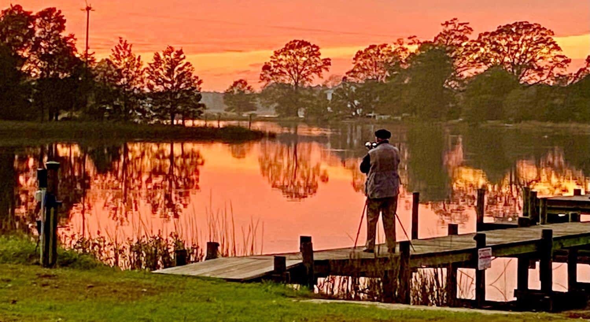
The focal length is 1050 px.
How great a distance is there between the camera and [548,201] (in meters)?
25.2

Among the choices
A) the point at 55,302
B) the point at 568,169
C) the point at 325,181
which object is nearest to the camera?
the point at 55,302

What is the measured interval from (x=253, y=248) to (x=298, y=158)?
41.8 metres

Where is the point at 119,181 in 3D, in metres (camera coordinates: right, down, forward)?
(-7.27, 0.84, 43.56)

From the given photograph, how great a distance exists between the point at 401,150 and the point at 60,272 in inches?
2433

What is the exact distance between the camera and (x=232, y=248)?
21.4 metres

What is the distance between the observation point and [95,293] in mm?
12125

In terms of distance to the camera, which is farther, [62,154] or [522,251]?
[62,154]

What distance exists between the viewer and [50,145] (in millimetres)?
70688

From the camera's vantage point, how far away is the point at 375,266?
1606cm

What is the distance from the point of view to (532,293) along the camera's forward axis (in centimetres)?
1936

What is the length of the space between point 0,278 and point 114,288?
4.64 ft

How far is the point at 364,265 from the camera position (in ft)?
52.5

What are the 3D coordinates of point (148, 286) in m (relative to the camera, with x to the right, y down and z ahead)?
(-1.78, 1.52, 12.76)

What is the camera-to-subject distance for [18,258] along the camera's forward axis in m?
14.4

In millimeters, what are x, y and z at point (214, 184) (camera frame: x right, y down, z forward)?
(-3300, 981, 43406)

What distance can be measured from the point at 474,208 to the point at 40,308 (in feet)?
83.4

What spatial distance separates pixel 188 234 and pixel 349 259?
395 inches

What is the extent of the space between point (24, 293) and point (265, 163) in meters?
47.5

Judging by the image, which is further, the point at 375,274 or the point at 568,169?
the point at 568,169

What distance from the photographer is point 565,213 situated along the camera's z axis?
1001 inches

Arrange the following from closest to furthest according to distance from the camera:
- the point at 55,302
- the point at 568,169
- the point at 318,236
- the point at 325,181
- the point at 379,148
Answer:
the point at 55,302
the point at 379,148
the point at 318,236
the point at 325,181
the point at 568,169

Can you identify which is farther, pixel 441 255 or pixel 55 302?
pixel 441 255
